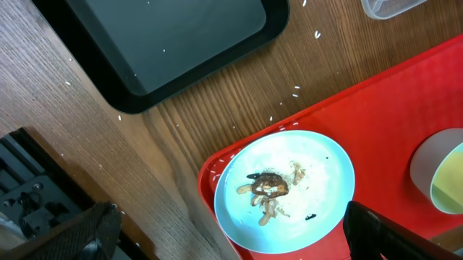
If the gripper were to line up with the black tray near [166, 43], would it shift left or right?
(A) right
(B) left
B
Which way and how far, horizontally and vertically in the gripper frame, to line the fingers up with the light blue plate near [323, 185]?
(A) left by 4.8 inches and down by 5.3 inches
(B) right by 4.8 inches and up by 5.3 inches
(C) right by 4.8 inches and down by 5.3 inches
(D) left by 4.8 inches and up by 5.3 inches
C
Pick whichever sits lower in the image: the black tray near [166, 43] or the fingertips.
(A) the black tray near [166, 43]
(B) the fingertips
B
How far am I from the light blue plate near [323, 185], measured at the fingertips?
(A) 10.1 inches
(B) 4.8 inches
A
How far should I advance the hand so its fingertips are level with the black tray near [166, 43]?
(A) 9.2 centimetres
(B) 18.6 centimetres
B
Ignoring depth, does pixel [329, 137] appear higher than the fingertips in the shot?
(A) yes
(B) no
A
